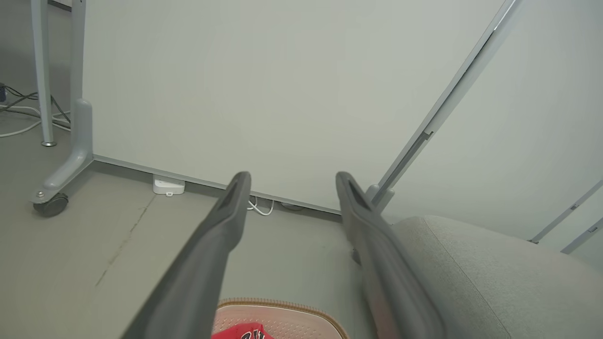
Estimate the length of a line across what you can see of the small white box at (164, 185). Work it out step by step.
Real size ≈ 9.4 cm
Opposite edges: (153, 183), (183, 190)
Apparent size = √((183 − 153)² + (190 − 183)²) = 31 px
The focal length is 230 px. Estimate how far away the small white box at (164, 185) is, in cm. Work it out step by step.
Depth = focal length × real size / apparent size = 230 × 9.4 / 31 = 69.7 cm
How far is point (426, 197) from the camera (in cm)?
95.8
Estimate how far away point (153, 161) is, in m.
0.696
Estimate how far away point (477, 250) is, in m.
0.507
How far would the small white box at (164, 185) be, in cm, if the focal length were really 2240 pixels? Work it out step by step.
Depth = focal length × real size / apparent size = 2240 × 9.4 / 31 = 679.2 cm
